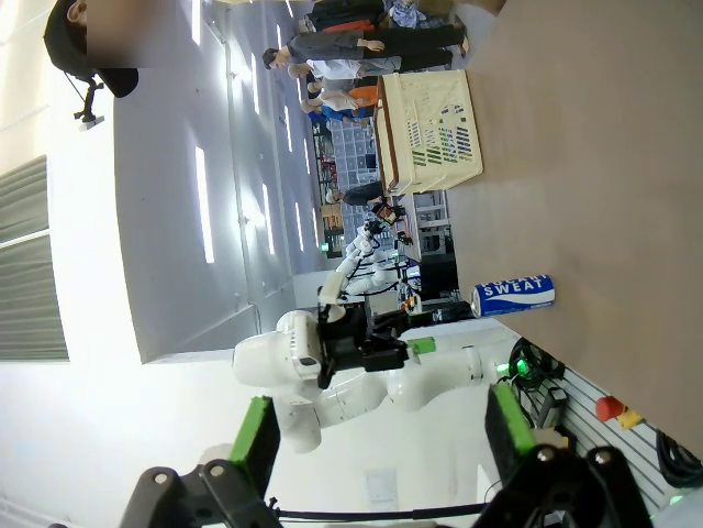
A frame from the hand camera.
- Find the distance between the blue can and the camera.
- 0.558 m
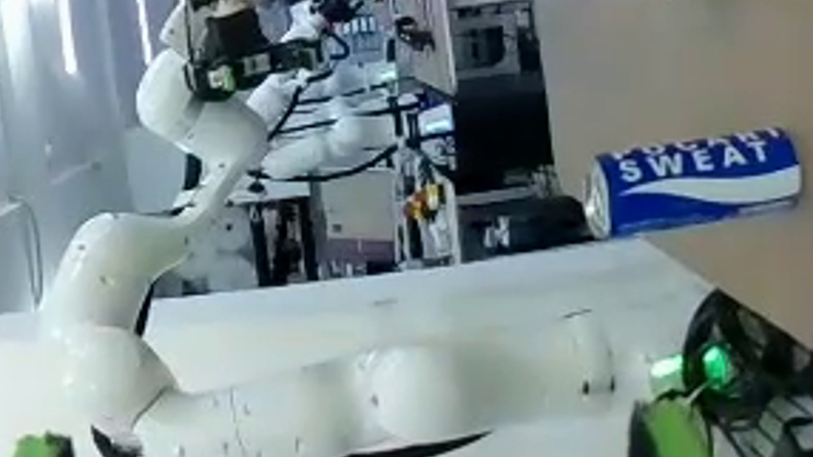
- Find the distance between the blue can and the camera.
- 0.560 m
